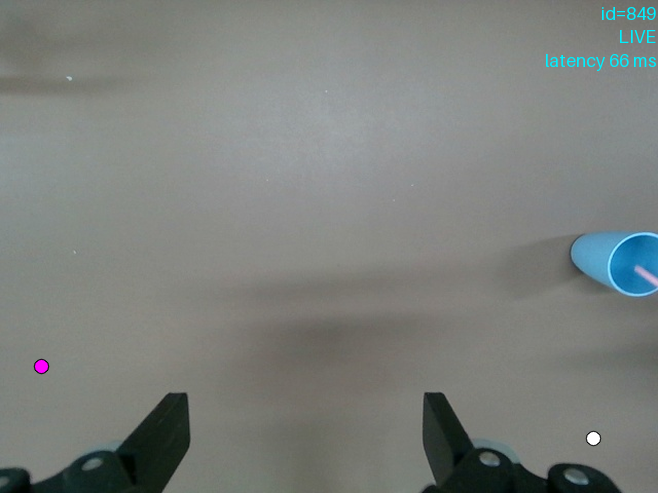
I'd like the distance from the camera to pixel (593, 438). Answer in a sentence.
The distance between the lens and pixel (593, 438) is 633 millimeters.

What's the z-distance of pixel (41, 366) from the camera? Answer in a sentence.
The distance between the camera and pixel (41, 366) comes out to 630 millimeters.

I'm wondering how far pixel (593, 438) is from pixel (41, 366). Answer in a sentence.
Pixel (593, 438) lies at a distance from pixel (41, 366) of about 891 millimeters.

